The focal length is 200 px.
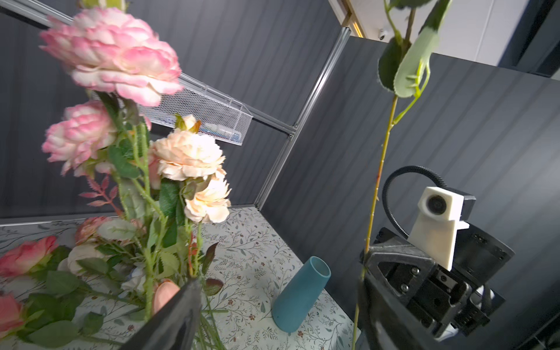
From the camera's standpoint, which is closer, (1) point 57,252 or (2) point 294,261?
(1) point 57,252

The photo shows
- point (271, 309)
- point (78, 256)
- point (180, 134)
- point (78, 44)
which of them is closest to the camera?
point (78, 44)

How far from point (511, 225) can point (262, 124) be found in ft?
2.879

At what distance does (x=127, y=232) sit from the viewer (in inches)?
7.47

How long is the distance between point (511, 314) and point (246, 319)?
0.764 m

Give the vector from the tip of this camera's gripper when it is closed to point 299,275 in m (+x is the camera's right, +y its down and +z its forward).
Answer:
(0.057, 0.220, 0.474)

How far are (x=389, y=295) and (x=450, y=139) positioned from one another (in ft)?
2.588

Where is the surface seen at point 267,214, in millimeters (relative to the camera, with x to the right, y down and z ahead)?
(-76, 215, 1145)

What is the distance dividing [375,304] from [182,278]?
0.784 feet

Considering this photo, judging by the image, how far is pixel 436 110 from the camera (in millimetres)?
677

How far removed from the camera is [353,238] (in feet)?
2.723

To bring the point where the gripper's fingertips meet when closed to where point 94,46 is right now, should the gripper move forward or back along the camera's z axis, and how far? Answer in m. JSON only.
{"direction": "forward", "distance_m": 0.023}

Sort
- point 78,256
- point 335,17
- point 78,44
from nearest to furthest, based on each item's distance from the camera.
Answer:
point 78,44, point 78,256, point 335,17

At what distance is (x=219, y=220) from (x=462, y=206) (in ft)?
0.912

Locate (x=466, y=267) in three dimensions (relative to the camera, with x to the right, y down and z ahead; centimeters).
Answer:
(24.2, 11.2, 25.4)

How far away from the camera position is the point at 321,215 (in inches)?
36.51

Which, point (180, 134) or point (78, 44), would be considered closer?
point (78, 44)

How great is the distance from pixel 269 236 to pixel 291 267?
0.174 m

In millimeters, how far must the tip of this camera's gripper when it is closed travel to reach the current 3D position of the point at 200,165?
145

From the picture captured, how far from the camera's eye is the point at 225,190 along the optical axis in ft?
0.812

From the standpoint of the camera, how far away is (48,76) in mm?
420

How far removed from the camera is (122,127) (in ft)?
0.522

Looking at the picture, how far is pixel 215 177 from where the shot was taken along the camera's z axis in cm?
22.8

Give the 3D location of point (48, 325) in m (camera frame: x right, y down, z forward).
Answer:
(-0.410, 0.249, 0.346)

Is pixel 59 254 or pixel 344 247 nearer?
pixel 59 254

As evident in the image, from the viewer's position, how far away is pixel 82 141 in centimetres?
15.2

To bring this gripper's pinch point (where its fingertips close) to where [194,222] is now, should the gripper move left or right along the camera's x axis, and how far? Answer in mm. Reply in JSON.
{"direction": "left", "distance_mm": 101}
